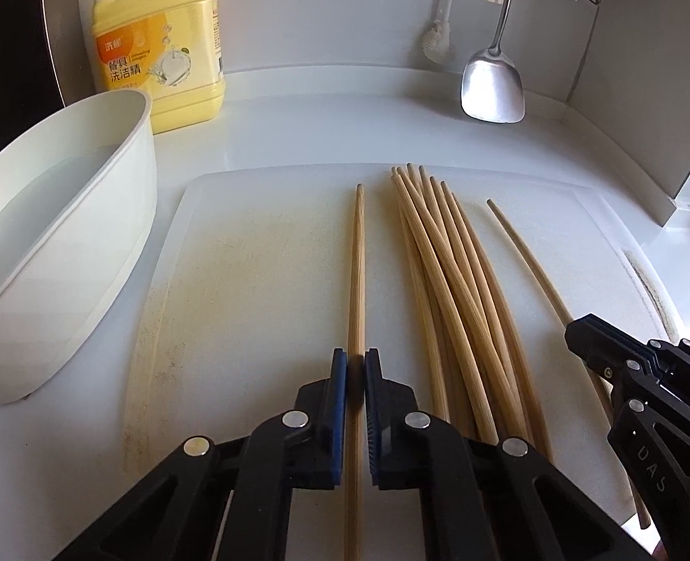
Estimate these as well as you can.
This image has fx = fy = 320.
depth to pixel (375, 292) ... 15.4cm.
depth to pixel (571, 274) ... 17.1cm.
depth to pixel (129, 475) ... 9.3cm.
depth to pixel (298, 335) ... 13.9cm.
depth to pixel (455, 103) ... 36.5cm.
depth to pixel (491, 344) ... 12.5cm.
